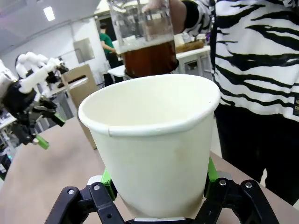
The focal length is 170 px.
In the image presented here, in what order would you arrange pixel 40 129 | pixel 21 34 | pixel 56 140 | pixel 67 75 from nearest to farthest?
pixel 67 75, pixel 56 140, pixel 40 129, pixel 21 34

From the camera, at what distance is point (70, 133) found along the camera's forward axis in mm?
601

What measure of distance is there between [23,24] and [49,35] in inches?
82.58

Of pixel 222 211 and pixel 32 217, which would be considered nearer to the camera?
pixel 222 211

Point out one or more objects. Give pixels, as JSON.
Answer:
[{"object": "cup", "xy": [153, 153]}]

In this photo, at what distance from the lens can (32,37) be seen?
452.4cm

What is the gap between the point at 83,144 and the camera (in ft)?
1.656

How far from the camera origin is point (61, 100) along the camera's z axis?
2071 millimetres

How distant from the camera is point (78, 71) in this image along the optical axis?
1.527 ft

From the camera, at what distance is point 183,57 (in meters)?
1.600

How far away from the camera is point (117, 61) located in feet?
13.398

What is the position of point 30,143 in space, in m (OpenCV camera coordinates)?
(-0.535, 0.127, 0.624)

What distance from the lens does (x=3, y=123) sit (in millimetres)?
1565

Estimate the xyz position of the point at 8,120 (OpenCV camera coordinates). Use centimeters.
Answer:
(-179.0, 6.2, 161.8)

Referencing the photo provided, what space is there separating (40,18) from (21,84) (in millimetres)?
4440

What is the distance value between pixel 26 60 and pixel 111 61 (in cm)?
268.4

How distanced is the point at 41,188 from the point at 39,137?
5.49 inches

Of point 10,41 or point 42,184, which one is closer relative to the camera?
point 42,184
